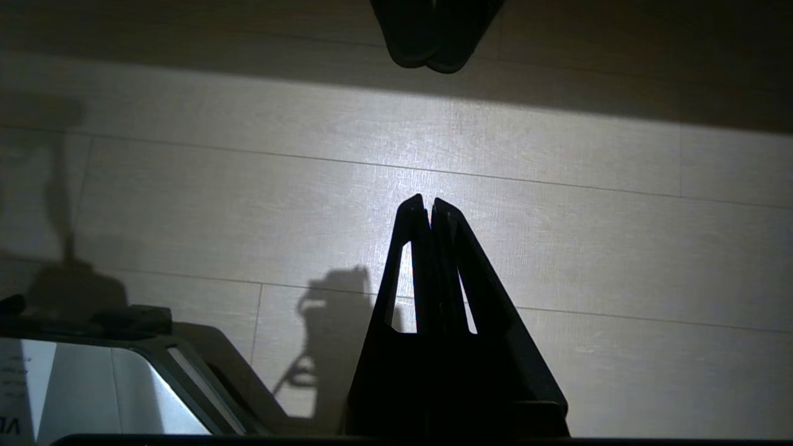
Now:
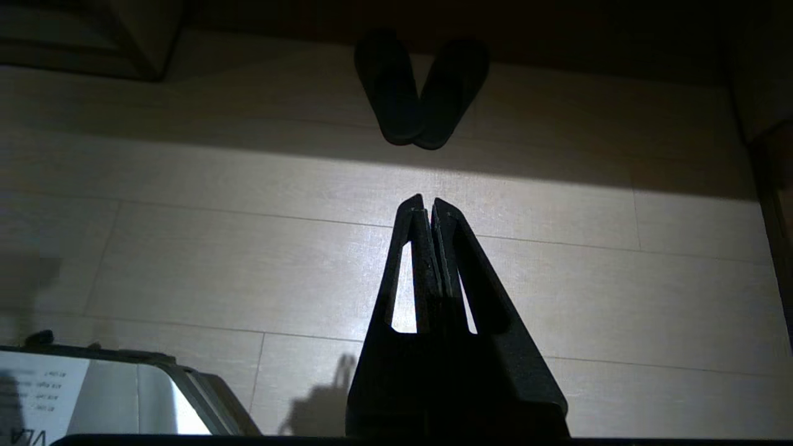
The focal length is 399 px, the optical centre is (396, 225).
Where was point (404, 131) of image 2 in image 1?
[415, 51]
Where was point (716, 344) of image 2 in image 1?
[750, 300]
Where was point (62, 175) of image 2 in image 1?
[20, 105]
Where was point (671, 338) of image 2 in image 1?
[702, 293]
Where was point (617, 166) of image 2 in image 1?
[665, 95]
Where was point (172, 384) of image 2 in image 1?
[150, 368]
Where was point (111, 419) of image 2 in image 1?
[87, 405]
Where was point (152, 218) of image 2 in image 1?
[129, 156]
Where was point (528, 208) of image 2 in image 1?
[557, 146]
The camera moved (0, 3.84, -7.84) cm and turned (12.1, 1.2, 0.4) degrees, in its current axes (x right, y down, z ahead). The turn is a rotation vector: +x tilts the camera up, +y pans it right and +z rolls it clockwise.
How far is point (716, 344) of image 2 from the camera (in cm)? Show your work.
Match in image 1: (750, 300)
Lens distortion: too large to triangulate
Depth ≈ 66.0 cm
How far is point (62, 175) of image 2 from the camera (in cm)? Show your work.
Match in image 1: (20, 105)
Lens distortion: small
With the camera's turn undone = (20, 105) rotated by (-12.1, -1.2, -0.4) degrees = (19, 194)
Parallax in x = 19 - 62 = -43 px
Pixels from centre = 19 - 396 = -377 px
Depth = (focal length * move right - pixels from centre * move ahead) / parallax = (399 * 0 - (-377) * (-7.84)) / (-43) = (0 - 2955.68) / (-43) = -2955.68 / (-43) = 68.7 cm
